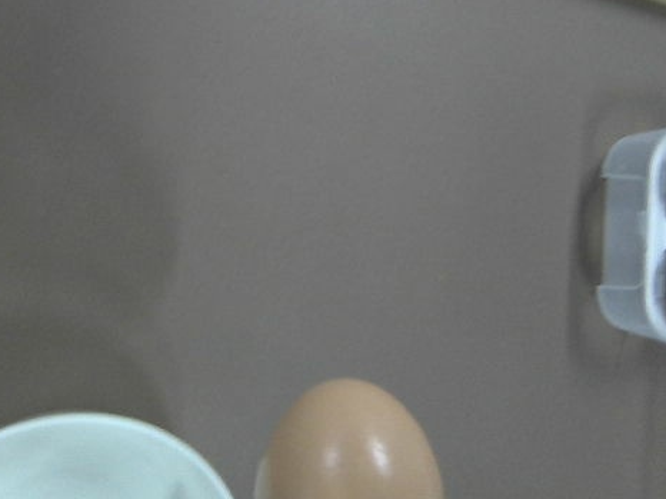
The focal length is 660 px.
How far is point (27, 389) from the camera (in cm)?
23.6
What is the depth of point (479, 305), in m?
0.304
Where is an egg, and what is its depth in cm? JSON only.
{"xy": [349, 456], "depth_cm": 14.4}
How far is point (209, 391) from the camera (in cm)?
25.9
